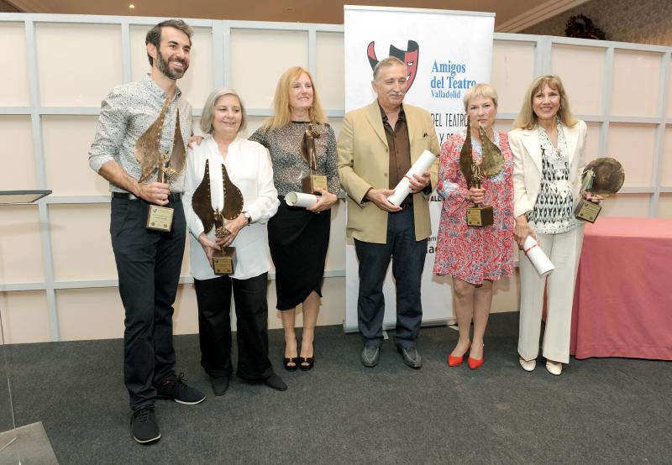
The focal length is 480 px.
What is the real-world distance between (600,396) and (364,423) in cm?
125

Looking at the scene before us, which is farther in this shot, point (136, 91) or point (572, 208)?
point (572, 208)

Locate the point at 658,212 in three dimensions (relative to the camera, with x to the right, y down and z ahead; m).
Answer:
(2.82, -0.17, 4.16)

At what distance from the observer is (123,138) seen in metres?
2.01

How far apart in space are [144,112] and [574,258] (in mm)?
2313

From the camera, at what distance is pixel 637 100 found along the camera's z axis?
3953 millimetres

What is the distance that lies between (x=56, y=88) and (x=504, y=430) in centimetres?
324

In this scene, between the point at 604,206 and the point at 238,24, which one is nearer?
the point at 238,24

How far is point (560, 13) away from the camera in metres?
6.41

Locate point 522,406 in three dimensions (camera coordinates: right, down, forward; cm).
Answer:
(91, 86, 233)

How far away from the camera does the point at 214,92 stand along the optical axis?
227 centimetres

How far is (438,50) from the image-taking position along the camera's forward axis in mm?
3174

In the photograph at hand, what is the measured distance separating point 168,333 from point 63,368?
3.24 ft

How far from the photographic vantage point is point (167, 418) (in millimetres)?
2242

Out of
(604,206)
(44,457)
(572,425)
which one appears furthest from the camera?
(604,206)

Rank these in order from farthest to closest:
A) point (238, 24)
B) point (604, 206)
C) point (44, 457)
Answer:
point (604, 206) > point (238, 24) > point (44, 457)

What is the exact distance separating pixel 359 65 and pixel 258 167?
116 centimetres

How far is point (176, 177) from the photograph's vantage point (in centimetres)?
213

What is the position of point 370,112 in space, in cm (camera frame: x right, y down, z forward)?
(19, -67, 264)

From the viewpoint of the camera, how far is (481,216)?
2418 millimetres

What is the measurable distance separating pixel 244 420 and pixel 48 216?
1.98 metres

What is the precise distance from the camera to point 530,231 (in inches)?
100
